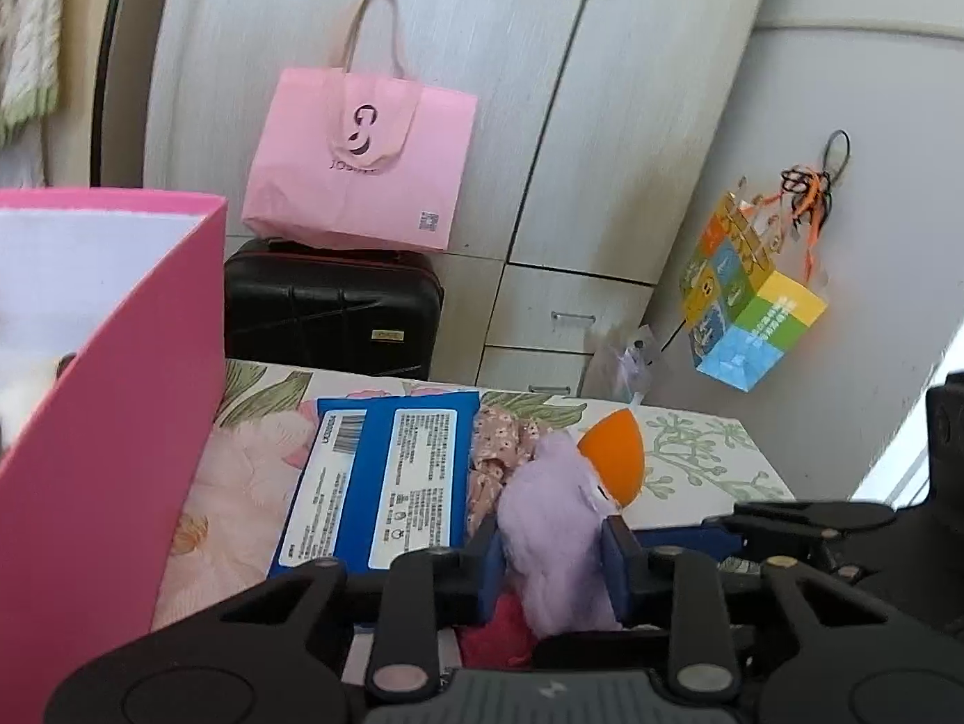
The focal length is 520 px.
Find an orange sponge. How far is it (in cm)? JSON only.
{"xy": [611, 446], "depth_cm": 25.6}
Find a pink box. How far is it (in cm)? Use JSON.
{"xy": [116, 277], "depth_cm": 19.1}
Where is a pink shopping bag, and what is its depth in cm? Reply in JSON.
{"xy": [359, 161], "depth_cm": 65.1}
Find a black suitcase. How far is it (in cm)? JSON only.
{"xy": [352, 311], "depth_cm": 68.1}
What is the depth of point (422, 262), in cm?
81.7
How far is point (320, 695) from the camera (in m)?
0.054
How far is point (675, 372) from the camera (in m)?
1.022
